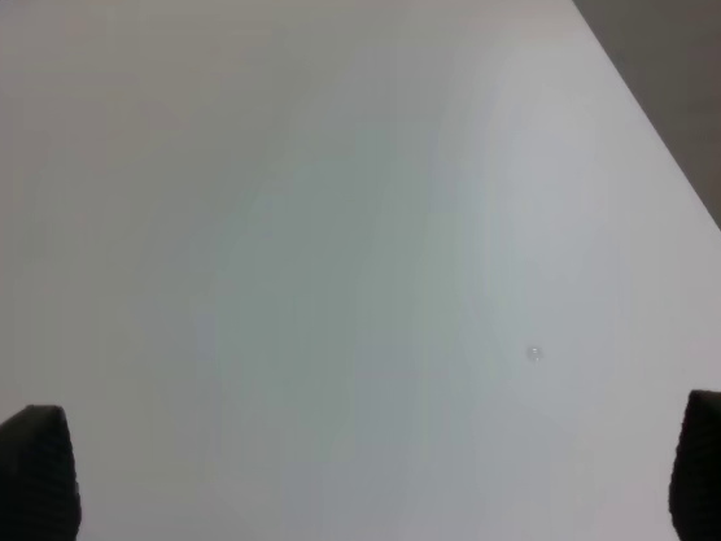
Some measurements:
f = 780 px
Is the separation between the spot at (428, 266) and the camera under 20 centimeters? Return a boolean. -> false
Distance from camera: which is greater, the spot at (283, 66) or the spot at (182, 478)? Use a full sentence. -> Comparing how far the spot at (283, 66) and the spot at (182, 478) are from the camera, the farther is the spot at (283, 66).
How far off is the spot at (52, 142) from the spot at (569, 135)? Use a full sentence. -> Taking depth into account, the spot at (569, 135) and the spot at (52, 142) are 33.8 centimeters apart.
Would you say the spot at (52, 142) sits under 100 centimeters away from the camera? Return a boolean. -> true
Which has more distance from the camera: the spot at (646, 29) or the spot at (287, 336)? Use a full sentence. -> Between the spot at (287, 336) and the spot at (646, 29), the one lying at greater depth is the spot at (646, 29).
